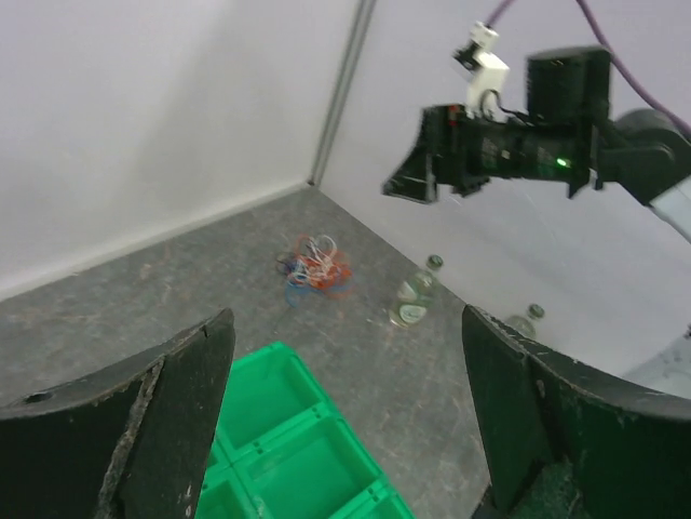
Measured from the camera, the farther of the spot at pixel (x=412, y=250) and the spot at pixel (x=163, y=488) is the spot at pixel (x=412, y=250).
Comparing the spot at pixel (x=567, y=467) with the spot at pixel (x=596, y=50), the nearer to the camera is the spot at pixel (x=567, y=467).
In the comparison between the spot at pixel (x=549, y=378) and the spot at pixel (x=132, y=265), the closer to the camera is the spot at pixel (x=549, y=378).
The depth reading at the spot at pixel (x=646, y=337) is 79.0 cm.
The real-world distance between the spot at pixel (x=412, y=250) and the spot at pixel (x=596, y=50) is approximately 68.4 cm.
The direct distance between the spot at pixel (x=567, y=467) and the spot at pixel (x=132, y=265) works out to 79.5 cm.
